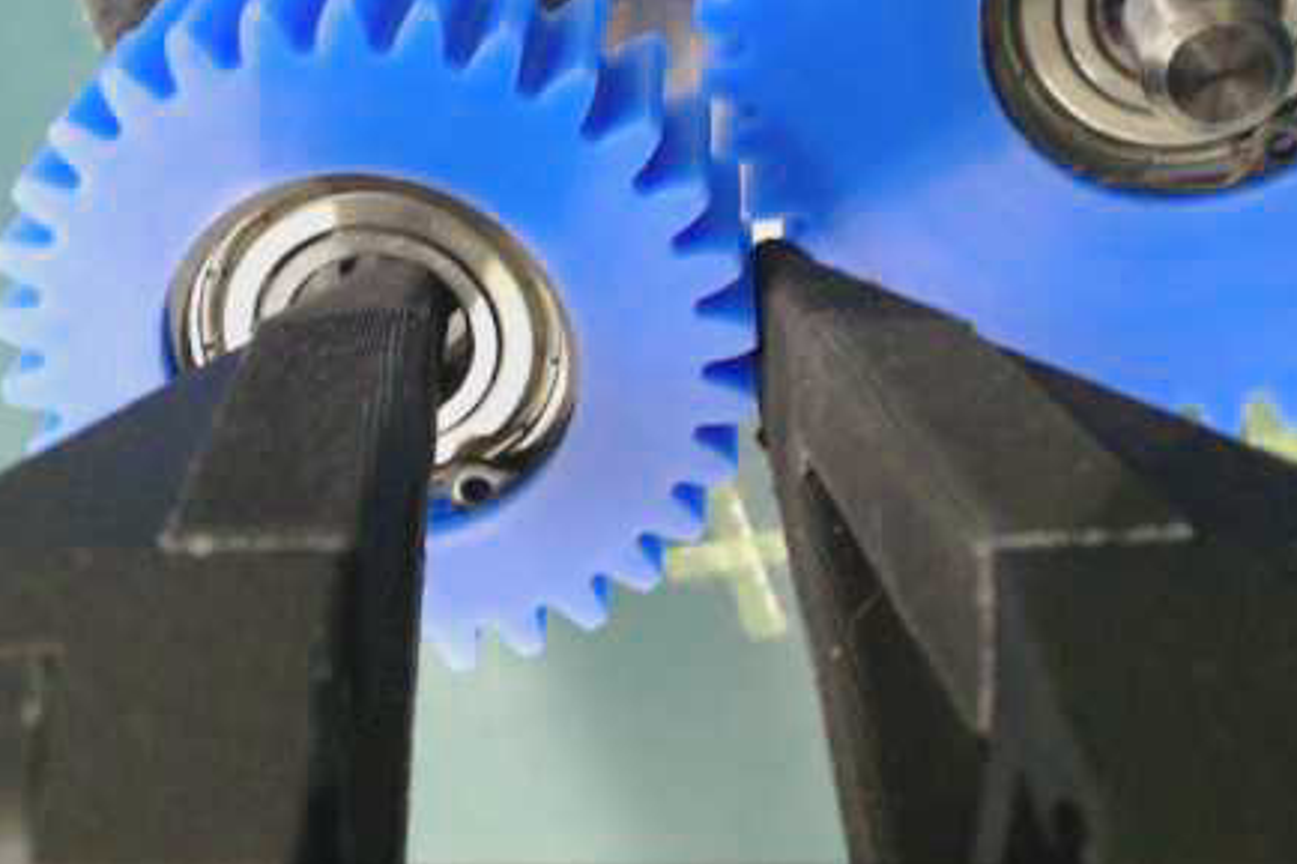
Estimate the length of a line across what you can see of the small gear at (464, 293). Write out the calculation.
Real size ≈ 6.5 cm
Edge pixels: (82, 93), (733, 435)
Size in the image = sqrt((733 - 82)^2 + (435 - 93)^2) = 735 px
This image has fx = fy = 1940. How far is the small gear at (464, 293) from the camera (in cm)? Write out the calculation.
Depth = focal length * real size / size in the image = 1940 * 6.5 / 735 = 17.2 cm
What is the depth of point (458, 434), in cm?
17.2
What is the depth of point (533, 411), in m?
0.171
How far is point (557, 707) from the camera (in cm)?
28.0
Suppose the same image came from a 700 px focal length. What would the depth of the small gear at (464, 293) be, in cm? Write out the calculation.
Depth = focal length * real size / size in the image = 700 * 6.5 / 735 = 6.2 cm
